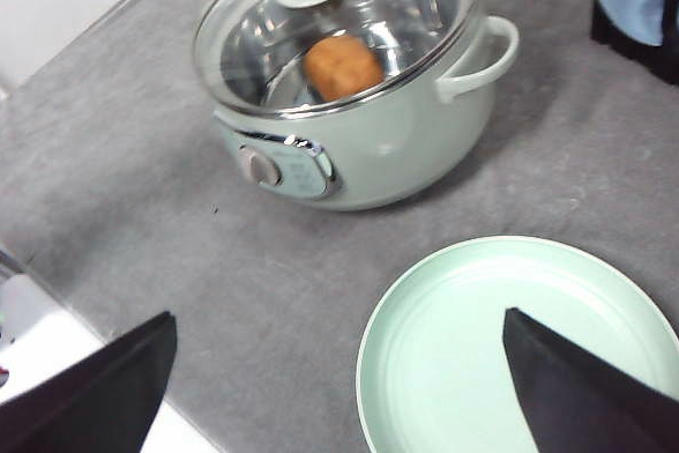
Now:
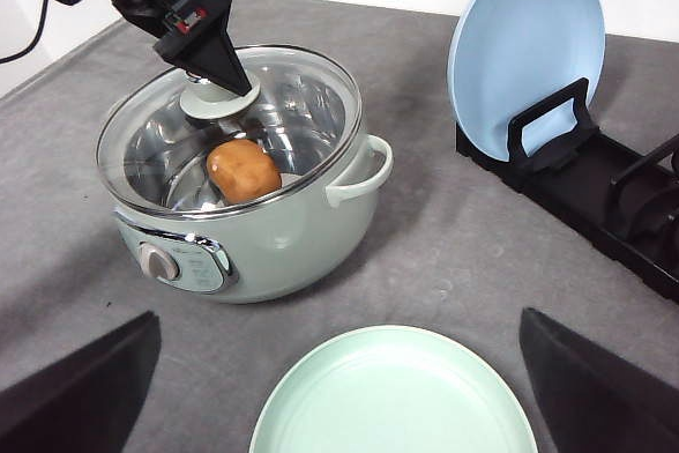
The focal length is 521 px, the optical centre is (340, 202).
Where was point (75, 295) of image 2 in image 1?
[184, 202]
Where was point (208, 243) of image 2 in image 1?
[309, 145]
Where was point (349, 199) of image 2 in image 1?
[464, 93]
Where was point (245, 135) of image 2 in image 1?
[344, 32]
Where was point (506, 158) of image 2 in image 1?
[658, 42]
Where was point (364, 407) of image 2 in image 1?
[480, 320]
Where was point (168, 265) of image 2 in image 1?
[269, 170]
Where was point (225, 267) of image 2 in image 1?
[328, 172]
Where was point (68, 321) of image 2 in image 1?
[179, 227]
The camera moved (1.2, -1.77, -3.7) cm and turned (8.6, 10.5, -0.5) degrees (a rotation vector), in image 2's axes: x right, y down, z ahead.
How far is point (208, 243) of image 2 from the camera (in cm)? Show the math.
Match in image 1: (309, 145)
Lens distortion: small
Corrected for the turn = (309, 145) rotated by (-8.6, -10.5, 0.5) degrees = (211, 222)
Disparity in y = 222 - 243 = -21 px
Pixels from centre = 222 - 202 = 20 px
Depth = (focal length × move down - pixels from centre × move ahead) / disparity = (521 × (-1.77) - 20 × (-3.7)) / (-21) = (-922.17 - (-74)) / (-21) = -848.17 / (-21) = 40.4 cm
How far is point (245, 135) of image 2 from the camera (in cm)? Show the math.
Match in image 1: (344, 32)
Lens distortion: small
Corrected for the turn = (344, 32) rotated by (-8.6, -10.5, 0.5) degrees = (250, 113)
Disparity in y = 113 - 135 = -22 px
Pixels from centre = 113 - 202 = -89 px
Depth = (focal length × move down - pixels from centre × move ahead) / disparity = (521 × (-1.77) - (-89) × (-3.7)) / (-22) = (-922.17 - 329.3) / (-22) = -1251.47 / (-22) = 56.9 cm
